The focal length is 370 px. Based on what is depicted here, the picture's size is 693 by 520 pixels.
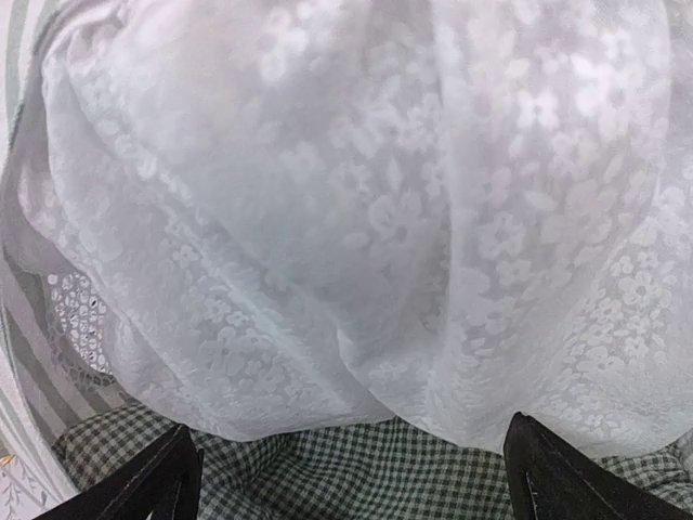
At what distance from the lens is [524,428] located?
0.084 m

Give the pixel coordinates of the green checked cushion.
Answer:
(347, 466)

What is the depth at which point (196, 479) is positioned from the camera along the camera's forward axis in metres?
0.088

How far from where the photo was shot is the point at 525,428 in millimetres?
83

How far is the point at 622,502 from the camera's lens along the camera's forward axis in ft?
0.153

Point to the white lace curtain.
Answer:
(357, 195)
